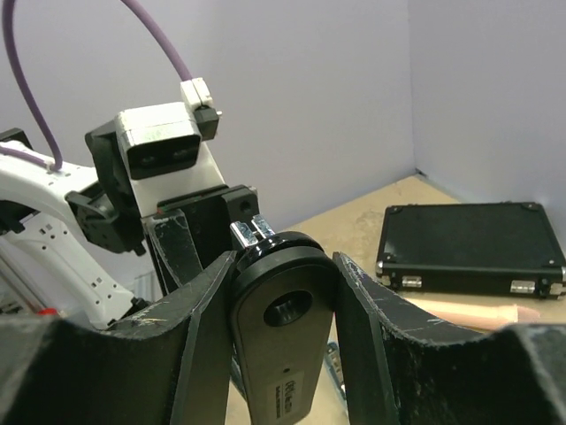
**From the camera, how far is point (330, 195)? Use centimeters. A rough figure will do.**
96

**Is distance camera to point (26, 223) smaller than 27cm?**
no

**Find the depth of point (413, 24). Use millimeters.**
801

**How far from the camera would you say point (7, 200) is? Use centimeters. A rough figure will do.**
44

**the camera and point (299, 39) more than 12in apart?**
yes

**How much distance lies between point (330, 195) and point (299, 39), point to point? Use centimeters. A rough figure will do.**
40

